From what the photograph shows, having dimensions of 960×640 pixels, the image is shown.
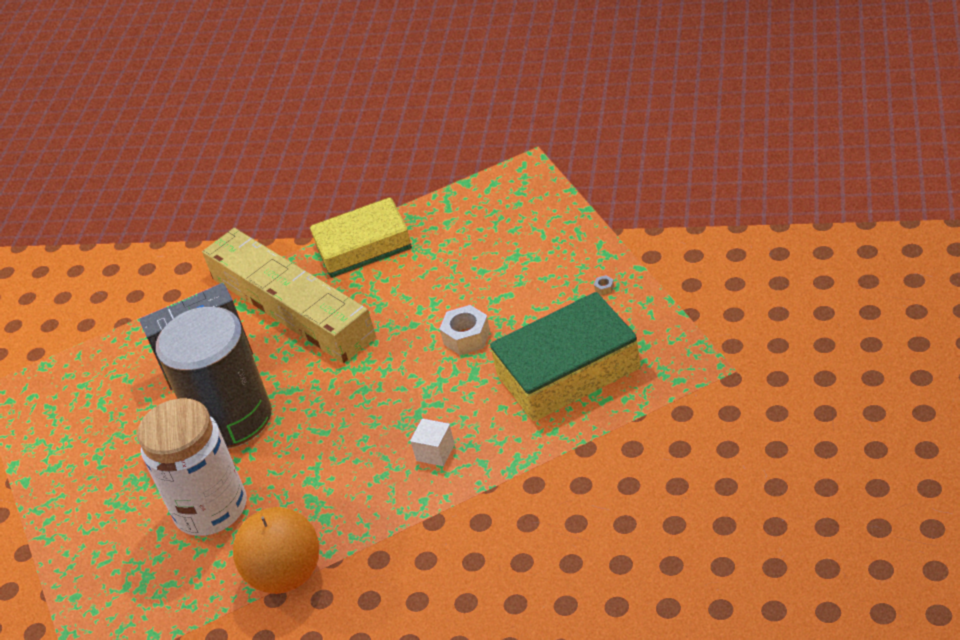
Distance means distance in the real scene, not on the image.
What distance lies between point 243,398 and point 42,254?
39.7 cm

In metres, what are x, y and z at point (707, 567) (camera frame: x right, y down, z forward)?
(0.174, 0.190, 1.179)

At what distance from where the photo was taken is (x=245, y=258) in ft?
4.841

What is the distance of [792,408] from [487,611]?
1.016 feet

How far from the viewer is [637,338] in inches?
53.75

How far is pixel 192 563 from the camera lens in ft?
4.156

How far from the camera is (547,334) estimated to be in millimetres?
1329

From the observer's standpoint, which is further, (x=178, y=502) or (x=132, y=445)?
(x=132, y=445)

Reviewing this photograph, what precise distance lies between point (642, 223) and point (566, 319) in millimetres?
1327

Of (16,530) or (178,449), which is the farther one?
(16,530)

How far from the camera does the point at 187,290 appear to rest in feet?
4.973

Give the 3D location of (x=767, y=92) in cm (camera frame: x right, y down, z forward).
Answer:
(53.0, -42.0, 284.0)

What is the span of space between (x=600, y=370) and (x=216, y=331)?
0.327m

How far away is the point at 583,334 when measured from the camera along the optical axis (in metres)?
1.322

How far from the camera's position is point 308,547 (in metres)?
1.201

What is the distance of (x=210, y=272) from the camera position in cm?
151.3
